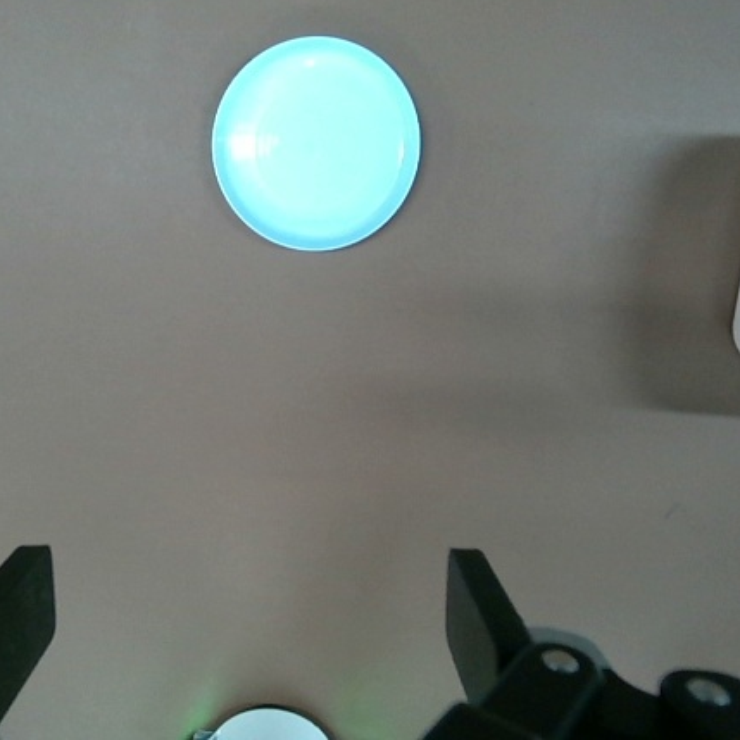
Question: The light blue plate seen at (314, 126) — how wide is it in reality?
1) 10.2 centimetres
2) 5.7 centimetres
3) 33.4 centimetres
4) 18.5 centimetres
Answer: 4

